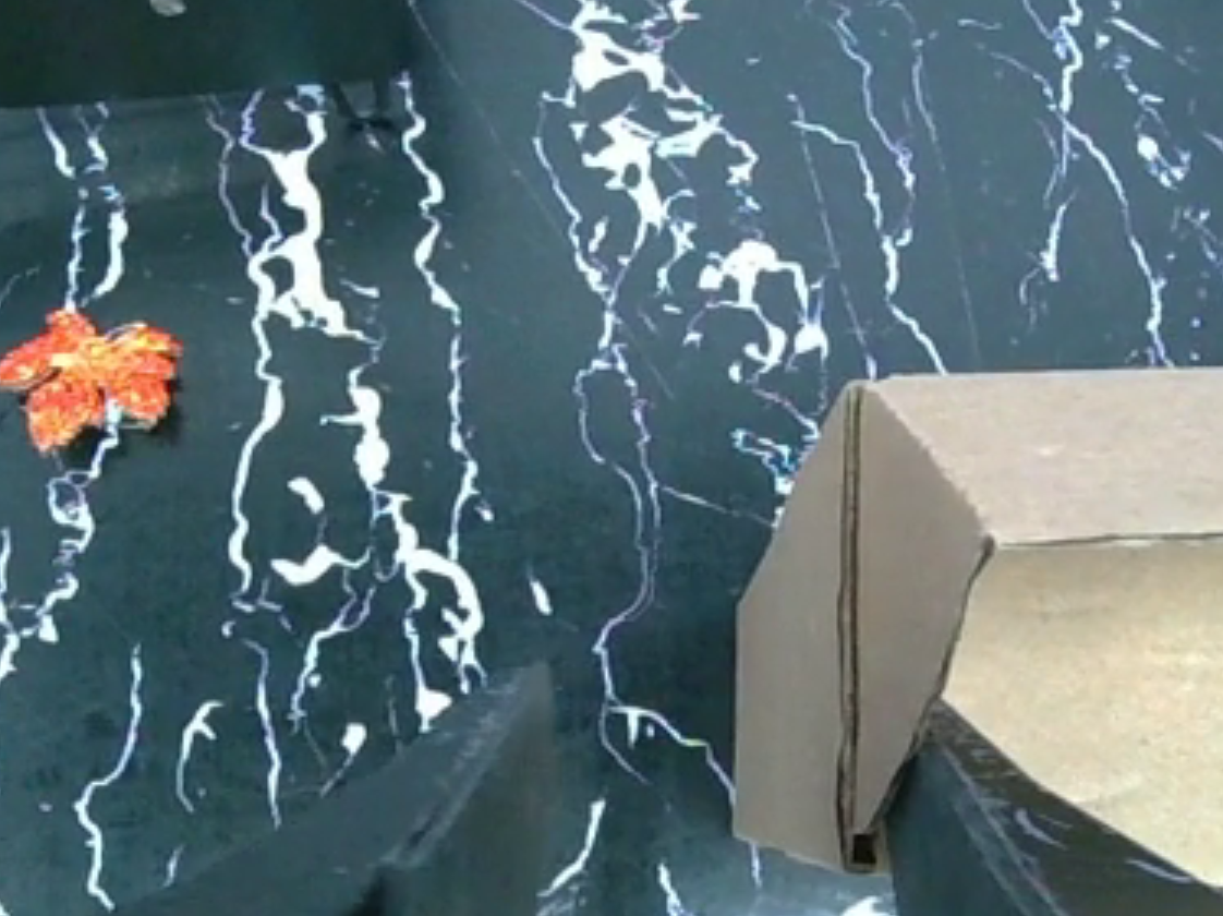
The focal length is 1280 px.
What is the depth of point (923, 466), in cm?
14.2
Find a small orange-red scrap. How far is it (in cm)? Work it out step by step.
Pixel: (73, 371)
Opposite edges: (14, 391), (181, 348)
Span in pixels = √((181 − 14)² + (391 − 348)²) = 172 px
Actual span ≈ 4.4 cm
Distance from the camera = focal length × actual span / span in pixels = 1280 × 4.4 / 172 = 32.7 cm
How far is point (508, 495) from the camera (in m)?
0.346
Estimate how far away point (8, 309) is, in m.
0.351
